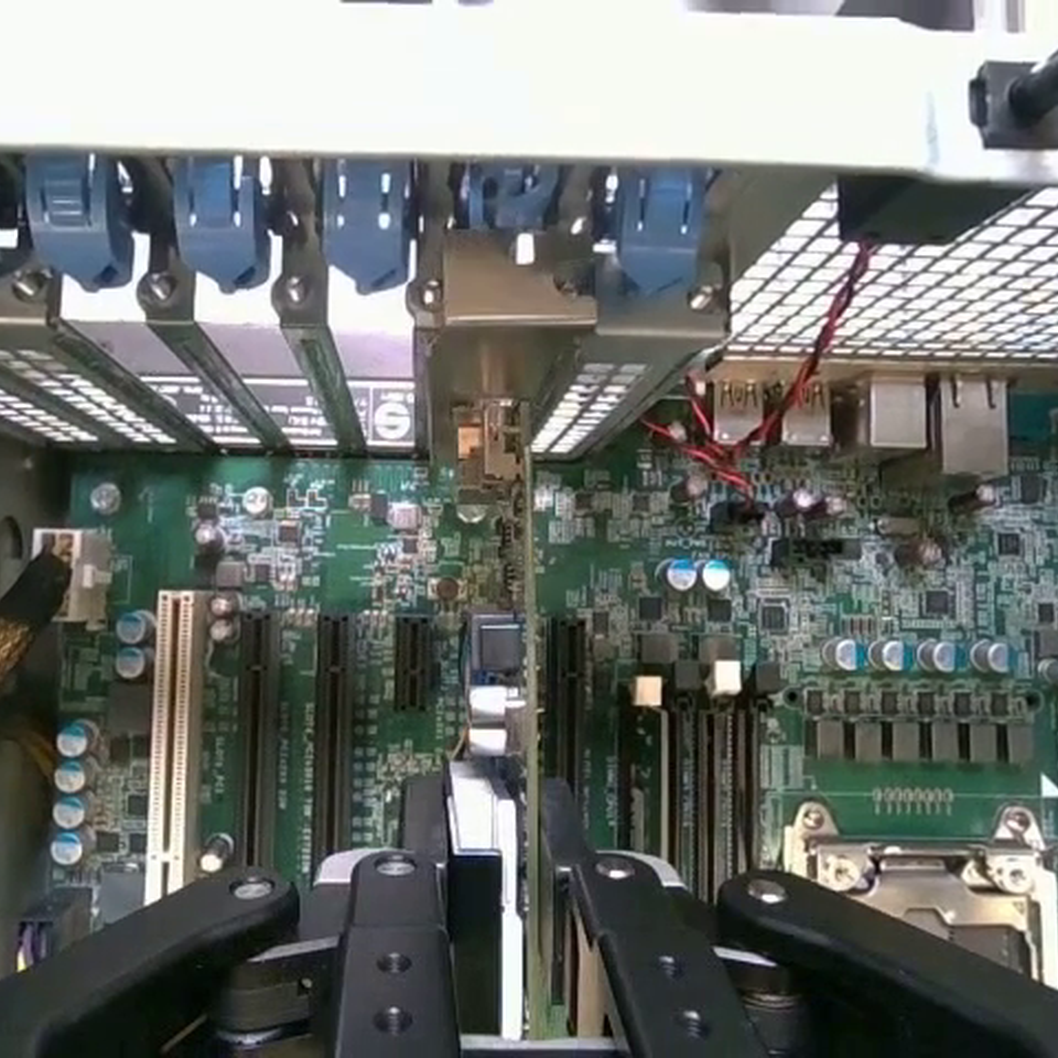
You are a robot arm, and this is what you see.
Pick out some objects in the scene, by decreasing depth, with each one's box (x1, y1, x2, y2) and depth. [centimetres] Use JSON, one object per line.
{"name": "silver capacitor", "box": [970, 639, 1012, 674], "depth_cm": 22.8}
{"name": "silver capacitor", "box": [868, 639, 908, 672], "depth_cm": 22.7}
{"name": "silver capacitor", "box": [917, 639, 959, 674], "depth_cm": 22.7}
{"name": "silver capacitor", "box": [822, 637, 860, 672], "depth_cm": 22.7}
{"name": "black expansion slot", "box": [542, 617, 589, 800], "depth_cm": 22.6}
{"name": "black expansion slot", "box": [395, 615, 434, 712], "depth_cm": 22.6}
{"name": "black expansion slot", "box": [311, 613, 355, 868], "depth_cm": 22.3}
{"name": "black expansion slot", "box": [238, 611, 280, 868], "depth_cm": 22.0}
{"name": "white PCI slot", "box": [145, 591, 209, 904], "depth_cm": 22.0}
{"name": "blue plastic clip", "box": [467, 163, 560, 231], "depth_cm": 12.3}
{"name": "blue plastic clip", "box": [324, 161, 410, 293], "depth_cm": 11.9}
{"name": "blue plastic clip", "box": [24, 154, 134, 291], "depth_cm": 11.7}
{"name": "blue plastic clip", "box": [615, 170, 708, 295], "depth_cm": 11.7}
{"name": "blue plastic clip", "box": [172, 156, 271, 293], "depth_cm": 11.7}

